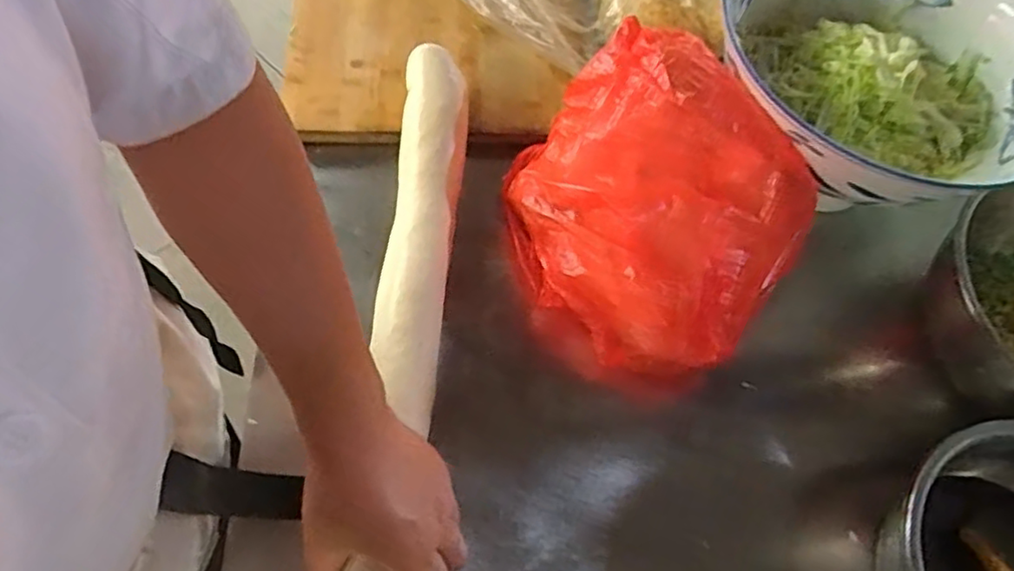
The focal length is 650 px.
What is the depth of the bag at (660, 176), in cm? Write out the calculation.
Endpoints: (744, 87), (556, 350)
Physical size ≈ 26.6 cm
Size in pixels = √((744 − 556)² + (350 − 87)²) = 323 px
Distance = focal length × physical size / size in pixels = 650 × 26.6 / 323 = 53.5 cm
